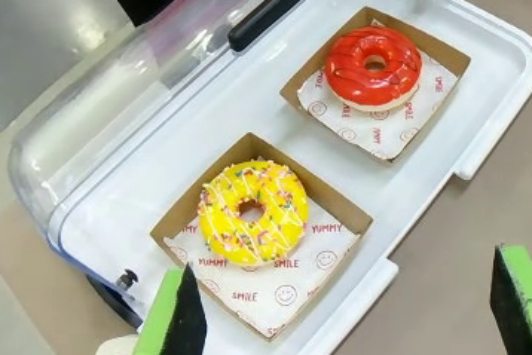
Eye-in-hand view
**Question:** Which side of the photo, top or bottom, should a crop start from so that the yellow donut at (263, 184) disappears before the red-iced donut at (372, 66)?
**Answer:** bottom

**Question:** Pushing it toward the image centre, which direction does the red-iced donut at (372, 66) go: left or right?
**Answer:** left

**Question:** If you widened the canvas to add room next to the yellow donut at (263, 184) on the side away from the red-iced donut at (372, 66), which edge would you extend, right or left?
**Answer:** left

